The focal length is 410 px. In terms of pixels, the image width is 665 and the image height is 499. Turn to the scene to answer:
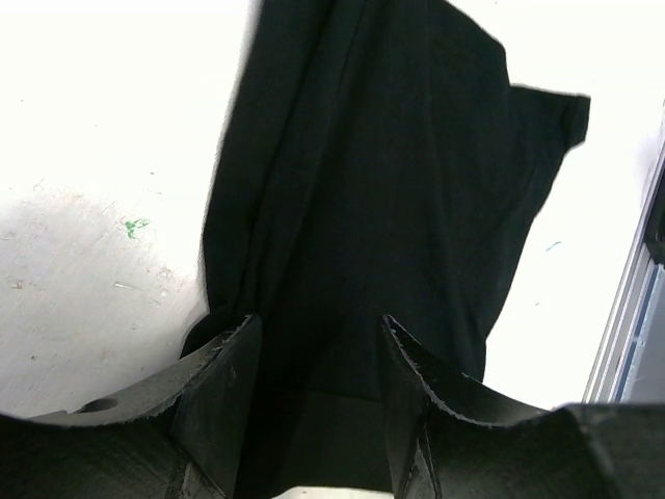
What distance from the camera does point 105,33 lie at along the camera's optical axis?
4.58 inches

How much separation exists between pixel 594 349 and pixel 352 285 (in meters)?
0.297

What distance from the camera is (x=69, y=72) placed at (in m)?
0.112

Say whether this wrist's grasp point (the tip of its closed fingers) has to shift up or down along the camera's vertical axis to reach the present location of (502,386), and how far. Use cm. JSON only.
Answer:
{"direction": "down", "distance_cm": 6.4}

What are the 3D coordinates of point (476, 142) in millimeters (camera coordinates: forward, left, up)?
(210, -71, 57)

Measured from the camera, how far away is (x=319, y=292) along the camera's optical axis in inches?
6.49

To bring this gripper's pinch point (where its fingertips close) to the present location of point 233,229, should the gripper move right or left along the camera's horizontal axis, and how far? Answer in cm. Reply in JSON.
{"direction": "left", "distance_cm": 2.9}

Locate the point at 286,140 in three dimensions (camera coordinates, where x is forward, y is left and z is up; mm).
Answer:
(150, 20, 42)

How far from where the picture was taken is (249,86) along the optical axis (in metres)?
0.143

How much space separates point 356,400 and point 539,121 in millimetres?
201

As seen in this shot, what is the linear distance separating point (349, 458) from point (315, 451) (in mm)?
20

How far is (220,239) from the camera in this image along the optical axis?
0.141 m

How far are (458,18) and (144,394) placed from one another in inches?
8.38

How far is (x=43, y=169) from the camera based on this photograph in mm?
111

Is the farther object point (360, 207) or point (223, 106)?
point (360, 207)

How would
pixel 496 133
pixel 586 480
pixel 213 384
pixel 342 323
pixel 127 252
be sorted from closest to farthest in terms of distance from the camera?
pixel 586 480, pixel 213 384, pixel 127 252, pixel 342 323, pixel 496 133

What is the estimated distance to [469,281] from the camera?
0.712 feet

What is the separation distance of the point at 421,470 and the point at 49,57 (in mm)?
137

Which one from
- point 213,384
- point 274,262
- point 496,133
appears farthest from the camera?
point 496,133

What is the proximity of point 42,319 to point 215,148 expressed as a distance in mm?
73

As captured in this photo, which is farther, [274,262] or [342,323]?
[342,323]

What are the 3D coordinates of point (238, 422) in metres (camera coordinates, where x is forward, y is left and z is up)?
(0.117, 0.029, -0.049)

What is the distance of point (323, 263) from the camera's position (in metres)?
0.165

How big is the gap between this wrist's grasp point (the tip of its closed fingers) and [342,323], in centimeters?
2.6

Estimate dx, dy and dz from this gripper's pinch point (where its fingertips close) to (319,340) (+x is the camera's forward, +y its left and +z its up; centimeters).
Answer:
(1.9, 0.0, -1.2)

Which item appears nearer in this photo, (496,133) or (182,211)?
(182,211)

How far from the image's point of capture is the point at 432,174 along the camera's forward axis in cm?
19.2
